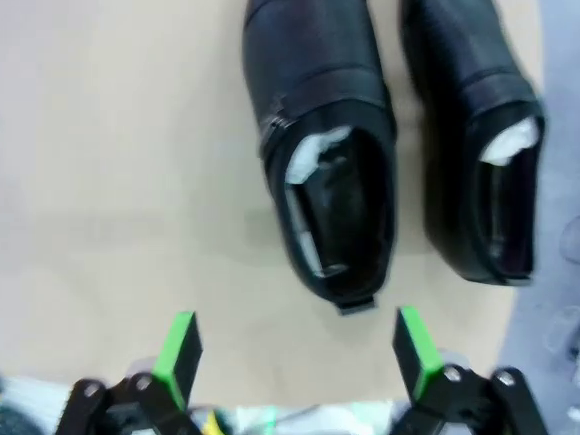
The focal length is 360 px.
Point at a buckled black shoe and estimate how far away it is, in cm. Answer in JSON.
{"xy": [319, 96], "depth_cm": 17.7}
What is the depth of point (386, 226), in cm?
21.2
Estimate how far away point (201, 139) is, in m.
0.267
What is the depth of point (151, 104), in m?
0.258
